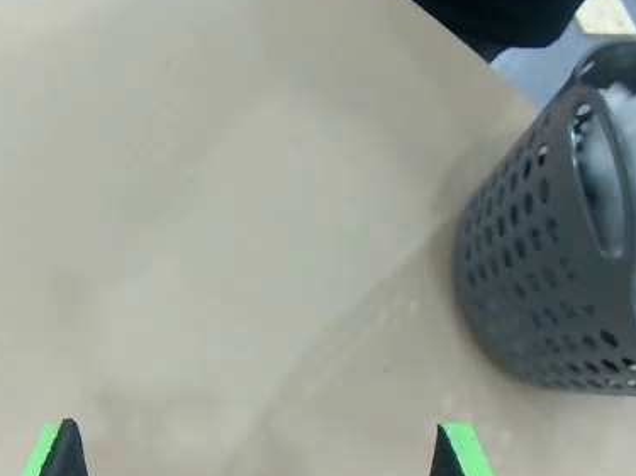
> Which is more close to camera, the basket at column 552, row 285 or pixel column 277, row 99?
basket at column 552, row 285
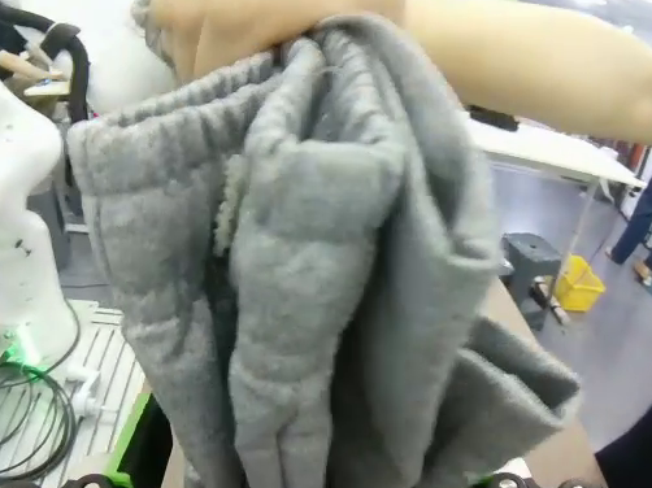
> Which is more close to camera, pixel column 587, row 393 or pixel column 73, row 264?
pixel column 587, row 393
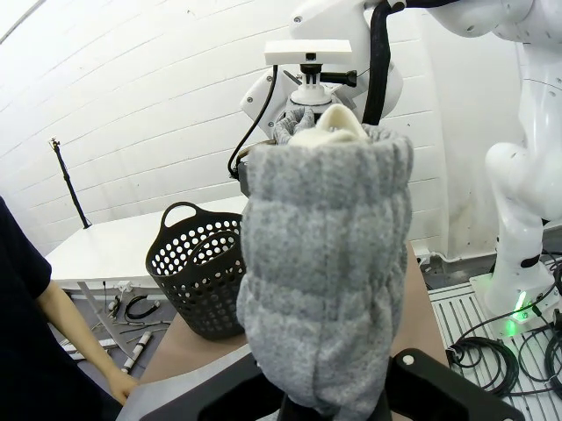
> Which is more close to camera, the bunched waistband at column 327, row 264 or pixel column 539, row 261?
bunched waistband at column 327, row 264
